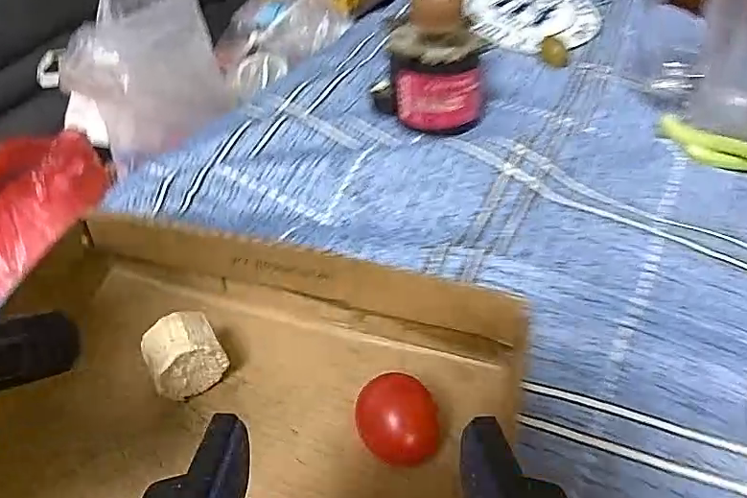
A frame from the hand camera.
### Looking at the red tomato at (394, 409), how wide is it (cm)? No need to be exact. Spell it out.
three centimetres

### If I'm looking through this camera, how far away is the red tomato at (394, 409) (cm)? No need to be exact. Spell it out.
nineteen centimetres

